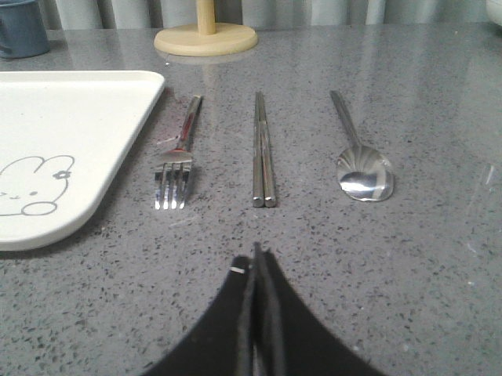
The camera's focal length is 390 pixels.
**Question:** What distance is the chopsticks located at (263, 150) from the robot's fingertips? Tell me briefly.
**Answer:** 0.184 m in a straight line.

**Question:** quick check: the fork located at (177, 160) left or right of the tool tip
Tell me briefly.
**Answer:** For the fork located at (177, 160), it's left.

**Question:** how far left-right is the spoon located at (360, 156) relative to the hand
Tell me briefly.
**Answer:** 0.077 m right or so.

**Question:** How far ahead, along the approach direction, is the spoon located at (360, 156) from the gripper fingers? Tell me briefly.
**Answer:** Estimated 0.172 m.

